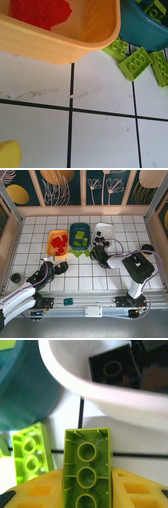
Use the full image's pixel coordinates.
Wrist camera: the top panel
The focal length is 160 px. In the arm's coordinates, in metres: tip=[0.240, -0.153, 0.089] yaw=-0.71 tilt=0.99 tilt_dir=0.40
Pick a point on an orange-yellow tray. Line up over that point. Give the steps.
Orange-yellow tray: at (49, 43)
Spot straight below the gripper: (52, 150)
Offset right in the image ≈ -0.031 m
Offset up in the image ≈ 0.079 m
Image right, in the arm's axes = (cos(yaw), sin(yaw)) = (cos(-0.71), sin(-0.71)) = (0.758, -0.652)
Image up, in the arm's axes = (-sin(yaw), cos(yaw)) = (0.652, 0.758)
Move = offset right × image right + offset up × image up = -0.031 × (0.758, -0.652) + 0.079 × (0.652, 0.758) = (0.028, 0.080) m
Goal = tip + move = (0.240, -0.153) + (0.028, 0.080) = (0.268, -0.073) m
Length of the move = √(0.028² + 0.080²) = 0.085 m
Lined up before the move (within 0.02 m)? 0.085 ≥ 0.02, so no
